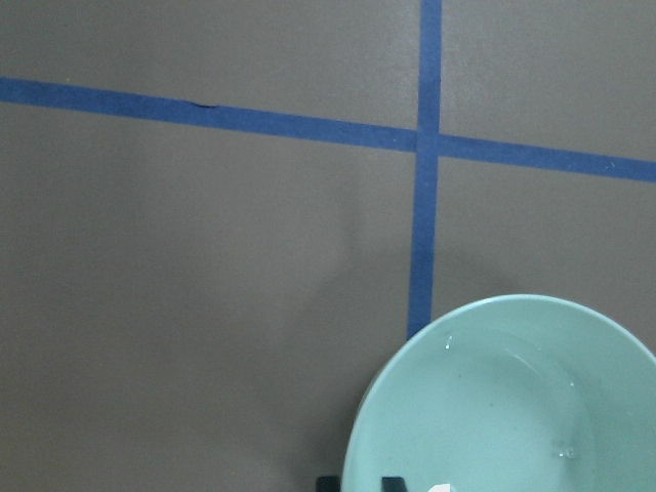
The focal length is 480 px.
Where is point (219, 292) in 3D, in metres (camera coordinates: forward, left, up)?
(0.183, 0.042, -0.017)

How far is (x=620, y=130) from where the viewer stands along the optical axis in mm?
217

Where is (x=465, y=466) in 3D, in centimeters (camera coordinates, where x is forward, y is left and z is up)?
(18.9, -5.5, -8.7)

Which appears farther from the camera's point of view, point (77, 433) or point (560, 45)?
point (560, 45)

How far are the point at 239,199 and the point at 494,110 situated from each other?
0.118 m

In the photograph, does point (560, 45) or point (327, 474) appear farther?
point (560, 45)

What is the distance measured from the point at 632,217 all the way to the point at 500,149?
0.068 meters

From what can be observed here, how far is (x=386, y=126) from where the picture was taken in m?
0.201

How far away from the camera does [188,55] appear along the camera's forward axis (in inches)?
7.59

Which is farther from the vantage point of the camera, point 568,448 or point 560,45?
point 560,45

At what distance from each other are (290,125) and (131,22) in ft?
0.249

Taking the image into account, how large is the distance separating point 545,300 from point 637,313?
0.071 metres

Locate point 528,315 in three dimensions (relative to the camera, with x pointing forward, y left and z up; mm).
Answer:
(178, -75, -25)

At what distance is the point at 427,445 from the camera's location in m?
0.188

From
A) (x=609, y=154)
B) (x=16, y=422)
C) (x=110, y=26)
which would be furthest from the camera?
(x=609, y=154)

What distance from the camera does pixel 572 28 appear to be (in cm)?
22.0

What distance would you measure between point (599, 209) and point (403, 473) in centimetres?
14.1

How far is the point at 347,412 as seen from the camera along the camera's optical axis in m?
0.185

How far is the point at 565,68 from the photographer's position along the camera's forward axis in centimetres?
21.7

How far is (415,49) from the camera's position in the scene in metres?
0.208

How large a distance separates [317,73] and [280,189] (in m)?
0.052

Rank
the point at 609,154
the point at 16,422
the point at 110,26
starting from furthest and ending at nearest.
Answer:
the point at 609,154
the point at 110,26
the point at 16,422

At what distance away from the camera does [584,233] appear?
20.8 centimetres
